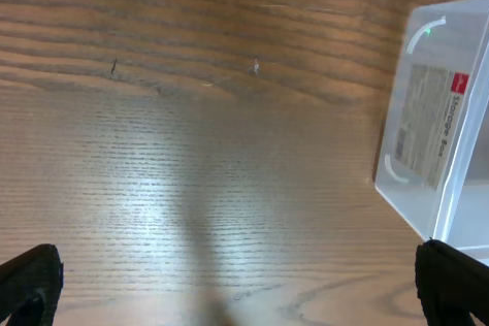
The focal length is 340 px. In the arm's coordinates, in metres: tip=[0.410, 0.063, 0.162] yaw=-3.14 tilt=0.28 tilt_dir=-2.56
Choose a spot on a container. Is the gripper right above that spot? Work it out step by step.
Container: at (478, 174)
Where the gripper would land: (194, 119)
Gap right in the picture ≈ 0.287 m
Gap up in the picture ≈ -0.070 m
Picture right, in the arm's axes = (cos(yaw), sin(yaw)) = (cos(-3.14), sin(-3.14)) = (-1.000, -0.002)
Picture up, in the arm's axes = (-sin(yaw), cos(yaw)) = (0.002, -1.000)
Move = gap right × picture right + gap up × picture up = 0.287 × (-1.000, -0.002) + (-0.070) × (0.002, -1.000) = (-0.287, 0.069) m
New position = tip + move = (0.410, 0.063) + (-0.287, 0.069) = (0.123, 0.132) m
Length of the move = √((-0.287)² + 0.069²) = 0.295 m
Lined up (within 0.02 m)? 0.295 ≥ 0.02, so no
